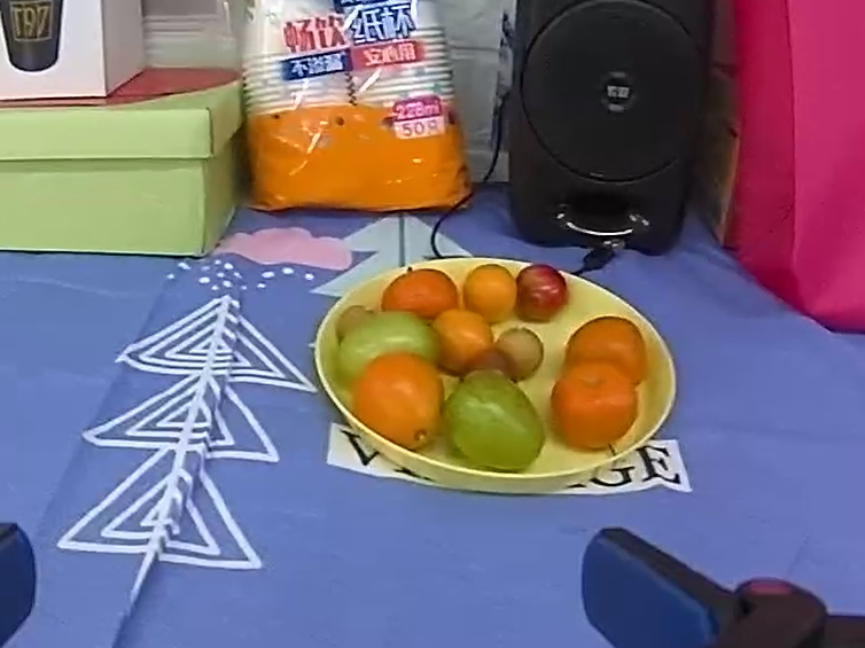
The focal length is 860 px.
**Which horizontal direction in the frame leads the orange at pixel (398, 395) to the yellow plate at pixel (558, 468)?**
right

**Does the width of the orange at pixel (398, 395) fall short of 0.03 m?**
No

